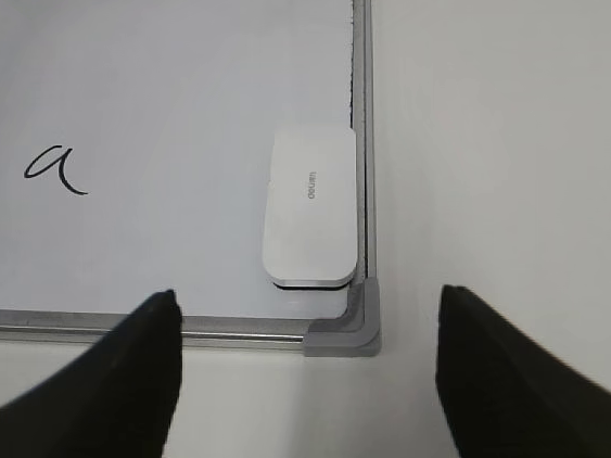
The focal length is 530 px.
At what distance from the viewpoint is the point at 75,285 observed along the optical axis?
37.4 centimetres

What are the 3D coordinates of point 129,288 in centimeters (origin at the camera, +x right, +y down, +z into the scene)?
(-12.1, 4.1, 37.1)

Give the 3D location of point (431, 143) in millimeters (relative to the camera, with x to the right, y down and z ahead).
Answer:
(102, -69, 429)

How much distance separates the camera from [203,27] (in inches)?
20.37

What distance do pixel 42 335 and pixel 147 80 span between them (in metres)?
0.241

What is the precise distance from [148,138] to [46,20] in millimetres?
211

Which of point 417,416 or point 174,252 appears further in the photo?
point 174,252

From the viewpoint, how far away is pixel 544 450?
72 mm

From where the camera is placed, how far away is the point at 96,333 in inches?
13.84

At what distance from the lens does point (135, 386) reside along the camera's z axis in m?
0.093

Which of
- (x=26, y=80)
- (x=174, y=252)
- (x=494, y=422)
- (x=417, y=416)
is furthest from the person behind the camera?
(x=26, y=80)

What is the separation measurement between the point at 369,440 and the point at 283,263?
126 mm

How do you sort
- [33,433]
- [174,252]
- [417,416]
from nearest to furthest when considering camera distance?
[33,433] → [417,416] → [174,252]

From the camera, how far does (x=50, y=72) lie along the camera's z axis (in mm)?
495

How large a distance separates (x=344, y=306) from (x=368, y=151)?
13.4 centimetres

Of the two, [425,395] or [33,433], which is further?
[425,395]

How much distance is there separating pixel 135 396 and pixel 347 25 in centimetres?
46.6

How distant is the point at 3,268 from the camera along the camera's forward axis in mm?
385

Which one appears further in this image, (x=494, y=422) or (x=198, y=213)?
(x=198, y=213)

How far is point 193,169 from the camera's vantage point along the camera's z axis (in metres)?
0.423

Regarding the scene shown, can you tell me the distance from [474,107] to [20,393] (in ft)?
1.298

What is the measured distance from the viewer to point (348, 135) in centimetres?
42.4

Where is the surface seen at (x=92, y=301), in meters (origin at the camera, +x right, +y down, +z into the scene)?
(-0.144, 0.049, 0.367)
